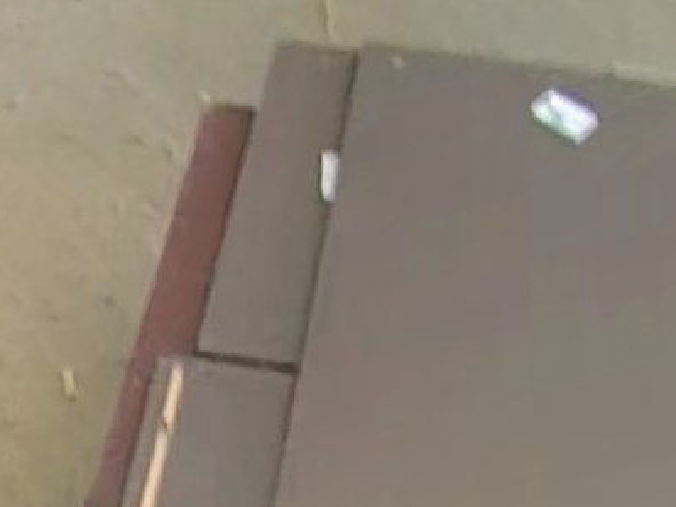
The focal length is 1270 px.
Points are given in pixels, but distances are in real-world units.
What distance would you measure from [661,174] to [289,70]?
41.3 cm

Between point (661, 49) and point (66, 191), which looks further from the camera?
point (661, 49)

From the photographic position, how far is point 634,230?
136.0 cm

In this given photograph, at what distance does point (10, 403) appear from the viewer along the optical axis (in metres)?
1.416

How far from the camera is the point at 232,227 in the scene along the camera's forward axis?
124.9 centimetres

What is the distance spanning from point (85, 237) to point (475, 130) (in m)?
0.524

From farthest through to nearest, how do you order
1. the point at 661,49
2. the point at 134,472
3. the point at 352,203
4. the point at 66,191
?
the point at 661,49, the point at 66,191, the point at 352,203, the point at 134,472

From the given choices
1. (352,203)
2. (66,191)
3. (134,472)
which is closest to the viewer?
(134,472)

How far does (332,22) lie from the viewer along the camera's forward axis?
1.686 meters

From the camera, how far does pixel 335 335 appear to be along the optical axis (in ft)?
3.996

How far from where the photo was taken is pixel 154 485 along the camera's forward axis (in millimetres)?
1070

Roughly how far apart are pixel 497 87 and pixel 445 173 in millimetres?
105

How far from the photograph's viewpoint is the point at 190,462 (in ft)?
3.559

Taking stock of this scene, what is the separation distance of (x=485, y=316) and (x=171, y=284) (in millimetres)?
363

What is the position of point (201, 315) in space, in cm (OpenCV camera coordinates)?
(-12.6, 5.7, 117.5)

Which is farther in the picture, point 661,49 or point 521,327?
point 661,49

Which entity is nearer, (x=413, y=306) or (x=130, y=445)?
(x=130, y=445)

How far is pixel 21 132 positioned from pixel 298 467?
0.820 metres

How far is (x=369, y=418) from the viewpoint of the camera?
1.125m

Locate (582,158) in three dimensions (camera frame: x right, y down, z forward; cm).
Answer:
(25.8, -10.1, 135.5)

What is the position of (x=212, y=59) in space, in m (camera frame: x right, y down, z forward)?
(-0.189, -0.290, 1.892)

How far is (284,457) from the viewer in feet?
3.552

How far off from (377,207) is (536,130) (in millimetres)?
186
